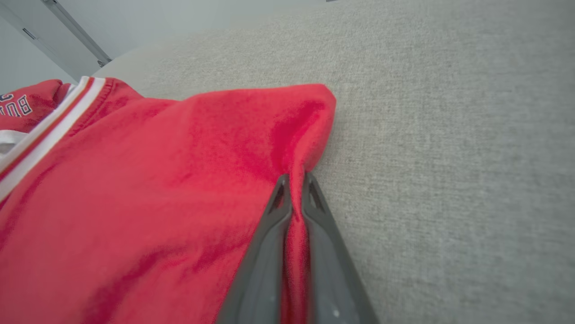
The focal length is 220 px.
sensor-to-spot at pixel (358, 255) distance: 0.087 meters
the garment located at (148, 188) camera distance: 0.121 meters
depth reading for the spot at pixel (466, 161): 0.093 meters
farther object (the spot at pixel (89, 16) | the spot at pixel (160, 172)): the spot at pixel (89, 16)
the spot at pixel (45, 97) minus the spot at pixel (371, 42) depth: 0.114 meters
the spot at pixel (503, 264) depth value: 0.072 meters
